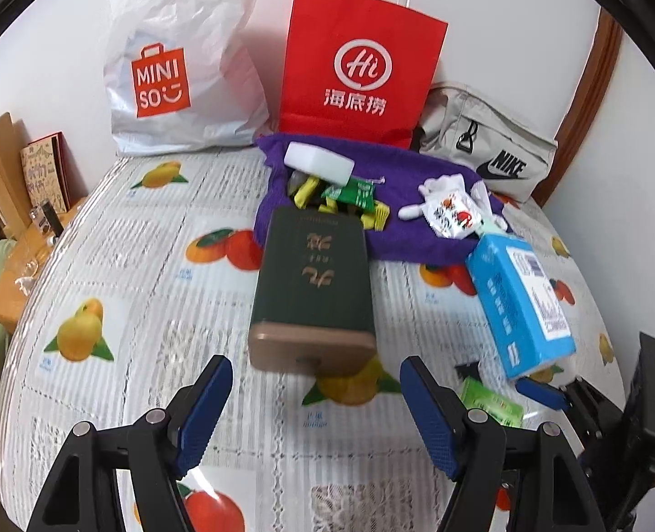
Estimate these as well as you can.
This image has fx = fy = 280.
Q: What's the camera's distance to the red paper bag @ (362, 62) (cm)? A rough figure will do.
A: 33 centimeters
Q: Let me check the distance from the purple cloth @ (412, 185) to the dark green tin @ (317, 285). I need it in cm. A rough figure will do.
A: 30 centimeters
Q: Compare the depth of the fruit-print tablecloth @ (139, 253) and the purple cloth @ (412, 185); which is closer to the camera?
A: The fruit-print tablecloth
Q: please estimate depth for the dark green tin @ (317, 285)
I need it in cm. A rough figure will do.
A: 18 centimeters
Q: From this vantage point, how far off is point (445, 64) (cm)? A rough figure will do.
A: 42 centimeters
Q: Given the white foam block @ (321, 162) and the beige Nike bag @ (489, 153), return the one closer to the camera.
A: The white foam block
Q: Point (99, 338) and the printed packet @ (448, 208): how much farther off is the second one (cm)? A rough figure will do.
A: 15 centimeters
